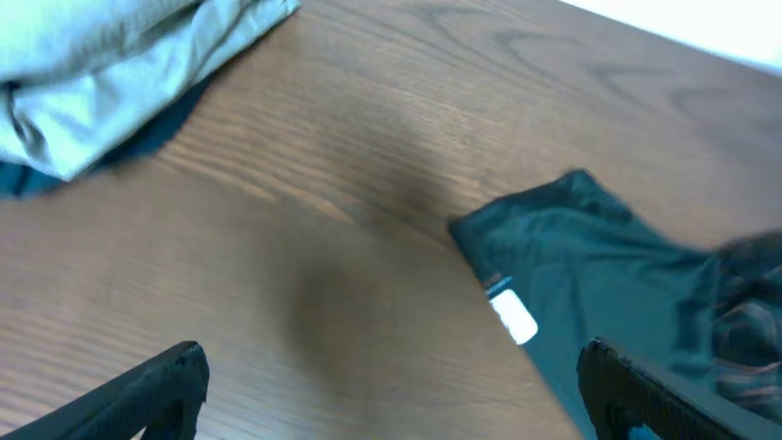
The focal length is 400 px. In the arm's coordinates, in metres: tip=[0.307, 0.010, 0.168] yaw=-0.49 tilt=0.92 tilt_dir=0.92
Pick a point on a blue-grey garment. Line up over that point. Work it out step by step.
Blue-grey garment: pixel (26, 182)
Spot straight below the gripper: (333, 390)
Offset right in the image ≈ -0.202 m
Offset up in the image ≈ 0.115 m
Image right, in the arm's axes = (cos(yaw), sin(yaw)) = (cos(-0.49), sin(-0.49)) = (0.882, -0.471)
Image up, in the arm's axes = (-sin(yaw), cos(yaw)) = (0.471, 0.882)
Move = offset right * image right + offset up * image up = -0.202 * (0.882, -0.471) + 0.115 * (0.471, 0.882) = (-0.124, 0.197) m
Target = tip + move = (0.307, 0.010) + (-0.124, 0.197) = (0.183, 0.207) m
Length of the move = sqrt((-0.124)^2 + 0.197^2) = 0.233 m
Already lined up (within 0.02 m)? 0.233 >= 0.02, so no
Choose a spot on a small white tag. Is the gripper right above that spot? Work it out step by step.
Small white tag: pixel (517, 319)
Spot straight below the gripper: (333, 390)
Offset right in the image ≈ 0.132 m
Offset up in the image ≈ 0.051 m
Image right, in the arm's axes = (cos(yaw), sin(yaw)) = (cos(-0.49), sin(-0.49)) = (0.882, -0.471)
Image up, in the arm's axes = (-sin(yaw), cos(yaw)) = (0.471, 0.882)
Move = offset right * image right + offset up * image up = 0.132 * (0.882, -0.471) + 0.051 * (0.471, 0.882) = (0.140, -0.017) m
Target = tip + move = (0.307, 0.010) + (0.140, -0.017) = (0.447, -0.007) m
Length of the move = sqrt(0.140^2 + (-0.017)^2) = 0.141 m
Lined up (within 0.02 m)? 0.141 >= 0.02, so no
